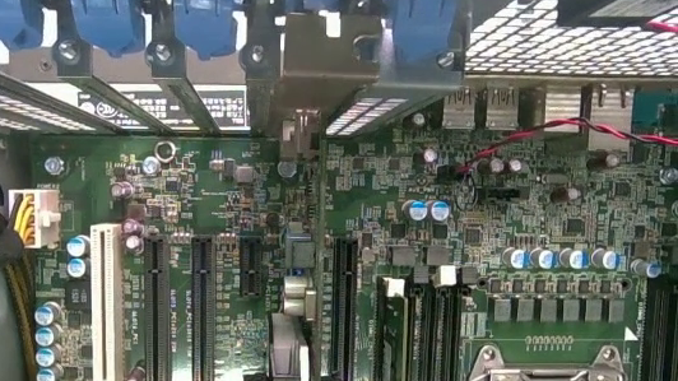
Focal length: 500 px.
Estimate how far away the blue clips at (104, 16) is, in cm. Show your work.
True size ~ 1.2 cm
Edge pixels: (76, 22), (141, 9)
Size in the image = sqrt((141 - 76)**2 + (22 - 9)**2) = 66 px
Distance from the camera = focal length * true size / size in the image = 500 * 1.2 / 66 = 9.1 cm
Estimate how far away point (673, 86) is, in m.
0.194
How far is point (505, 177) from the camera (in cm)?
21.9
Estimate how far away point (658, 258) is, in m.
0.224
